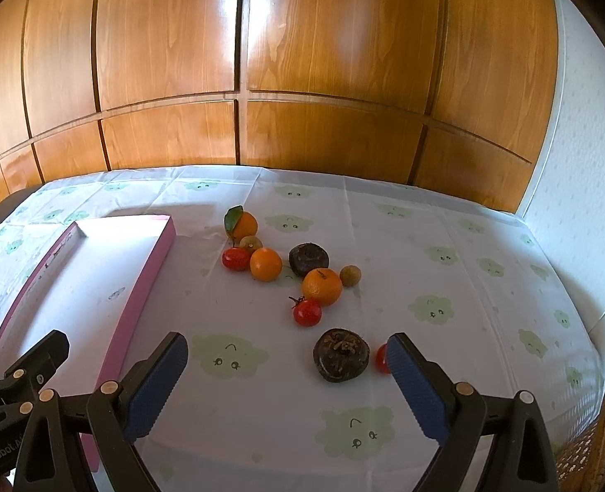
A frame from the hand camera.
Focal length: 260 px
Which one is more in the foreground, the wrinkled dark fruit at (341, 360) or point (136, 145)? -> the wrinkled dark fruit at (341, 360)
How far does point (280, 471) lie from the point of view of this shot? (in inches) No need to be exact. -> 5 inches
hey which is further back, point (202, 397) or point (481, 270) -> point (481, 270)
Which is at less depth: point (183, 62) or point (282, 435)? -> point (282, 435)
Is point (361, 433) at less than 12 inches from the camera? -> yes
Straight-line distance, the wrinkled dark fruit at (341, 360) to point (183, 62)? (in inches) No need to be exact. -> 23 inches
